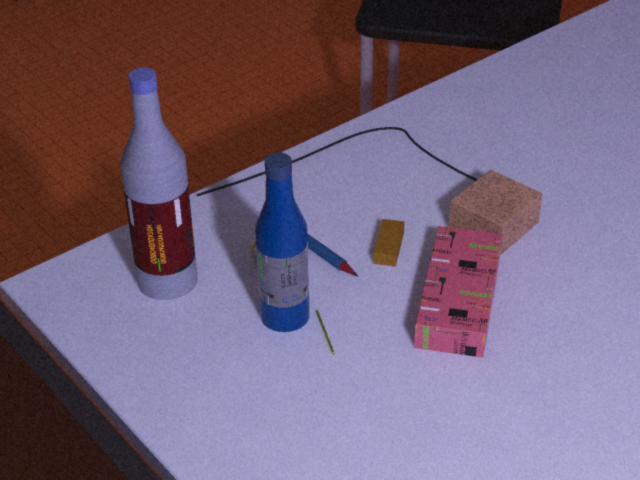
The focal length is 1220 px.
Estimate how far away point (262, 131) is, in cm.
317.2
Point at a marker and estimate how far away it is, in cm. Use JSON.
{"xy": [329, 255], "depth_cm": 155.4}
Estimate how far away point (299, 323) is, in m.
1.465
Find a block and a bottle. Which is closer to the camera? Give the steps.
Block: pixel (388, 242), depth: about 156.5 cm
Bottle: pixel (282, 251), depth: about 138.7 cm
Compare the depths: 138.7 < 156.5
Closer to the camera: bottle
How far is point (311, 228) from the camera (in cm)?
162.0
